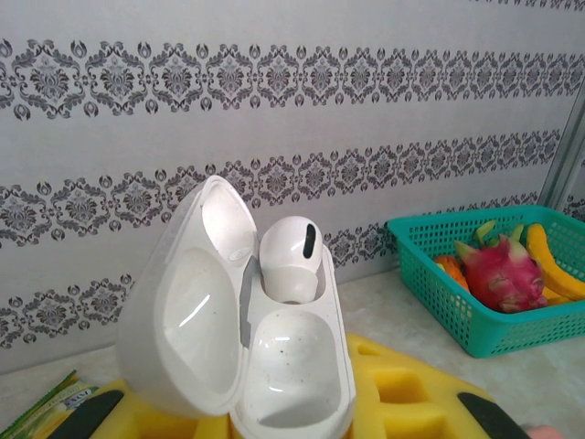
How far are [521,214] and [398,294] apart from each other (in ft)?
0.980

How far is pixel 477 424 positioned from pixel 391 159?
0.544 metres

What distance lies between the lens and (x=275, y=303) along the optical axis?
7.6 cm

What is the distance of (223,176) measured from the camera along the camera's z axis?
1.509 feet

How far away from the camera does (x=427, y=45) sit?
0.504 meters

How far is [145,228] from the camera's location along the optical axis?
0.445 meters

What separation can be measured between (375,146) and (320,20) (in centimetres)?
19.4

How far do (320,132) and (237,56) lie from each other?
0.148 metres

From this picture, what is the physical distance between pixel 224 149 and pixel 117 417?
0.410 m

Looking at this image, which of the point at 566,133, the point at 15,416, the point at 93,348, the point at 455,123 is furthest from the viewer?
the point at 566,133

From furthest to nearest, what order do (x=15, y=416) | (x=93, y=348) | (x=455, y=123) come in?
(x=455, y=123) → (x=93, y=348) → (x=15, y=416)

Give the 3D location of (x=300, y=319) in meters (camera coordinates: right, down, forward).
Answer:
(0.003, 0.020, 0.073)

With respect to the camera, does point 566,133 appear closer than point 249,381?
No

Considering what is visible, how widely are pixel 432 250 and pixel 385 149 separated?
22.0 cm

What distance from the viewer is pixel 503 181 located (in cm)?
70.6

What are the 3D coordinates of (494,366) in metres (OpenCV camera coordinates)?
(0.278, 0.191, 0.473)

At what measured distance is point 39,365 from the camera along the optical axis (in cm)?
45.5

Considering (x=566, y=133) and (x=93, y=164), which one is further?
(x=566, y=133)

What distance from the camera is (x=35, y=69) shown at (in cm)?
33.6

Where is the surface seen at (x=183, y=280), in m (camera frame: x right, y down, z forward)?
(-0.017, 0.010, 0.060)

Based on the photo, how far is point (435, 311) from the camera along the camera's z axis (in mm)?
538

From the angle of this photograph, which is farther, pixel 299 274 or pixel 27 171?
pixel 27 171

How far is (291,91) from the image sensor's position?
1.477ft
